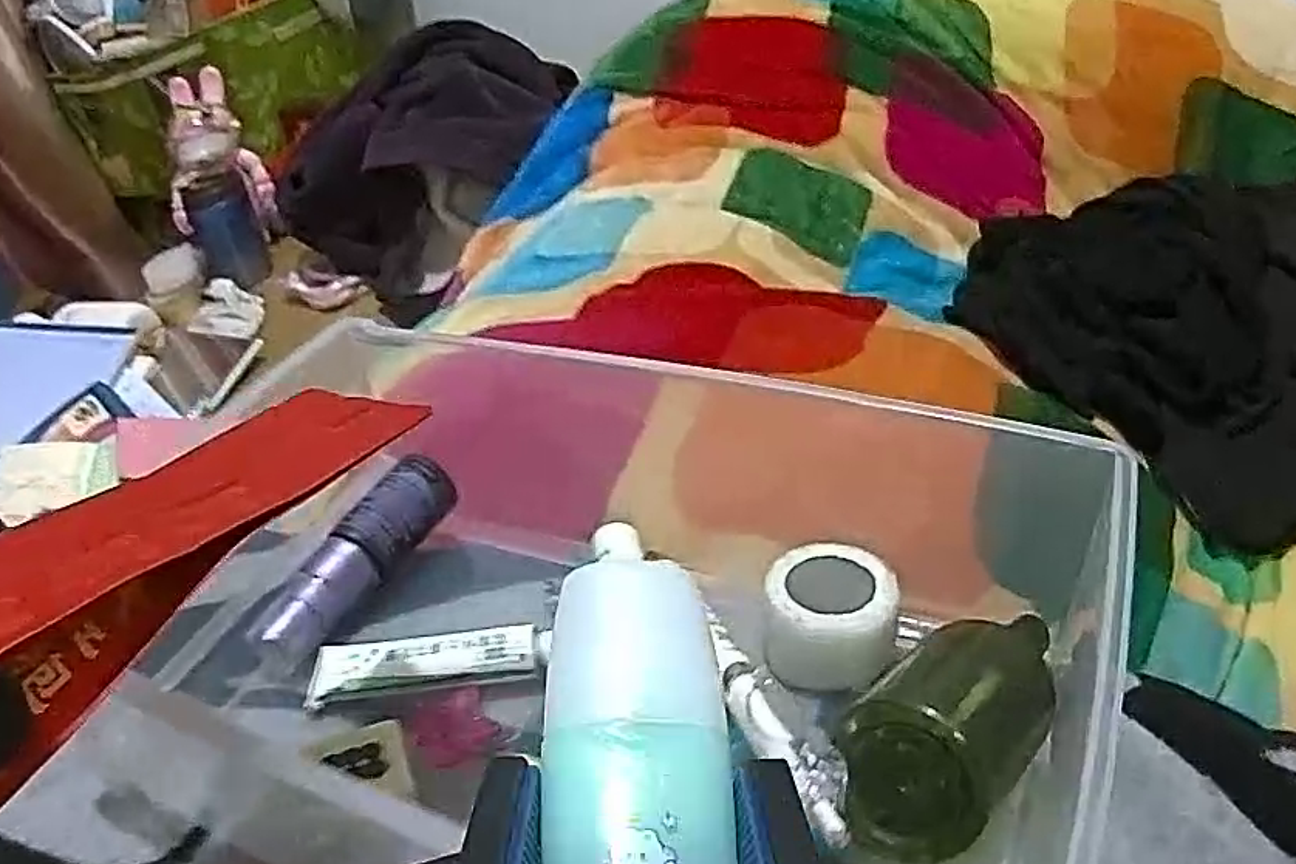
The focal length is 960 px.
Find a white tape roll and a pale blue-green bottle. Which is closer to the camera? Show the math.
White tape roll: at (832, 612), depth ≈ 25.2 cm
Pale blue-green bottle: at (639, 784), depth ≈ 11.2 cm
Compare the depths: 11.2 < 25.2
Closer: pale blue-green bottle
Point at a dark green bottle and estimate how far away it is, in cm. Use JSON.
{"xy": [948, 730], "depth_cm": 18.4}
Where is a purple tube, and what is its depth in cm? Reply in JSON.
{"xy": [361, 551], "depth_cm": 30.0}
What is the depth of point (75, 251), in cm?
158.4
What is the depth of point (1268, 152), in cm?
59.4
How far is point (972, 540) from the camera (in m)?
0.253
